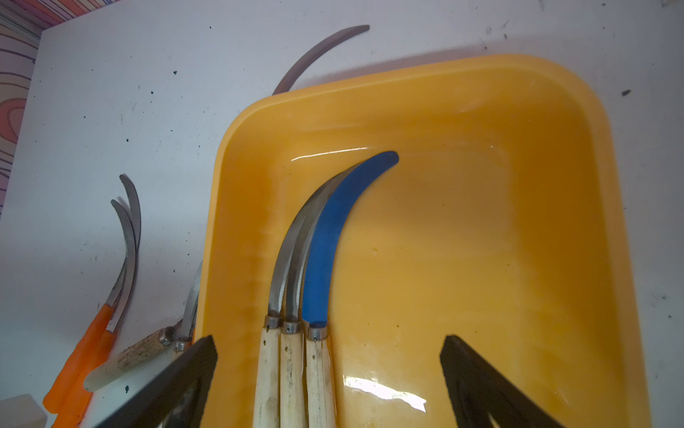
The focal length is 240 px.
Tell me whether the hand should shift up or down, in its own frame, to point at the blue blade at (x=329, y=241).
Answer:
The gripper should go down.
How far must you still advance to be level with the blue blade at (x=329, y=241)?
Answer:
12 cm in the pointing direction.
